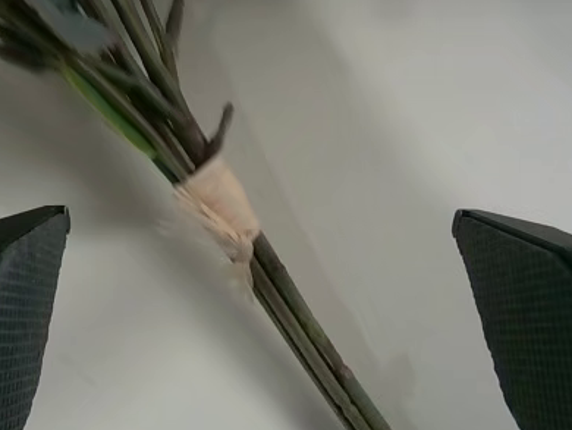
[request] Depth estimate for point <275, 228>, please. Reply in plain English.
[reply] That's 15.4cm.
[request] From the camera's point of view, which is nearer: point <245, 379> or point <531, 421>? Reply in plain English.
[reply] Point <531, 421>, it seems.
[request] Please determine how far apart point <295, 195> and the tan wrap at <214, 209> are. Reply in plain English.
[reply] Around 2.4cm, point to point.
